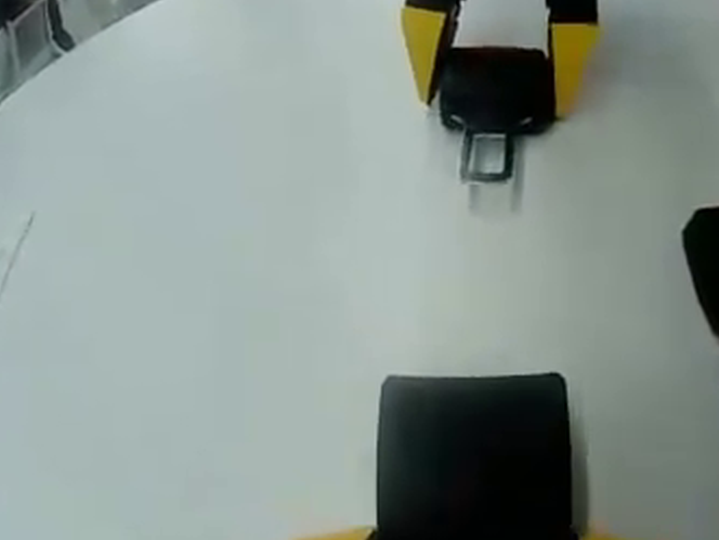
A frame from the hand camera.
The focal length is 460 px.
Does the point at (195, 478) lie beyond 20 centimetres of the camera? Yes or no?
No
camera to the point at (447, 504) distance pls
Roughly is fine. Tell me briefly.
Approximately 10 centimetres.
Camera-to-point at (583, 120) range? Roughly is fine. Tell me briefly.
I'd say 19 centimetres.
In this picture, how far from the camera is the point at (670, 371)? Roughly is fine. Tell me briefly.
Roughly 12 centimetres from the viewpoint.
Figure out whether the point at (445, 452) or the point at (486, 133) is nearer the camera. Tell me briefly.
Going with the point at (445, 452).
